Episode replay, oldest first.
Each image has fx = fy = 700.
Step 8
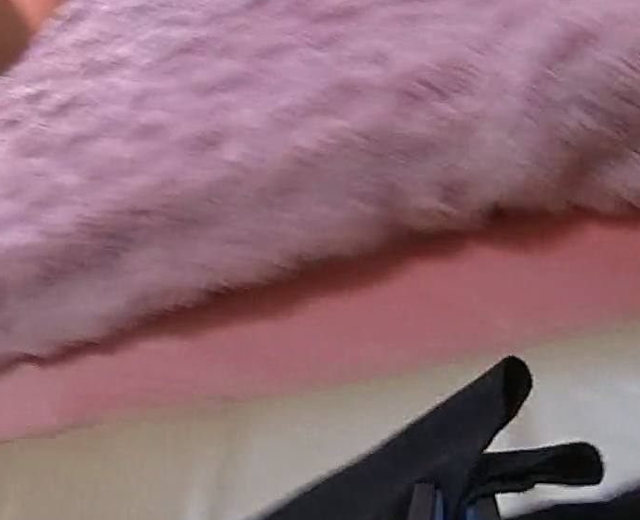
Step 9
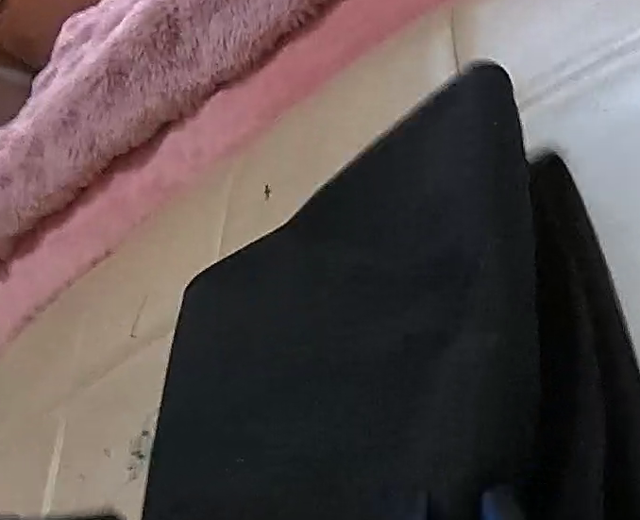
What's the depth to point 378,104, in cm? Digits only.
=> 41.9
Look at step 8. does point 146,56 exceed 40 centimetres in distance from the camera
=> Yes.
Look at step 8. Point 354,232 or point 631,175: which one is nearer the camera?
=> point 631,175
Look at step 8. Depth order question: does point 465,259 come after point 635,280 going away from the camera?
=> Yes.
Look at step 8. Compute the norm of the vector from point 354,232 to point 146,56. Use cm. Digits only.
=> 52.8
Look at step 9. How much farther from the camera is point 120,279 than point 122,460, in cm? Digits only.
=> 16.6
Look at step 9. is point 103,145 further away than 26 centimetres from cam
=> Yes.
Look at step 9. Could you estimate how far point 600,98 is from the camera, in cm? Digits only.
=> 28.0
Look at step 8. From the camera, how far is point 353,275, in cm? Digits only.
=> 46.1
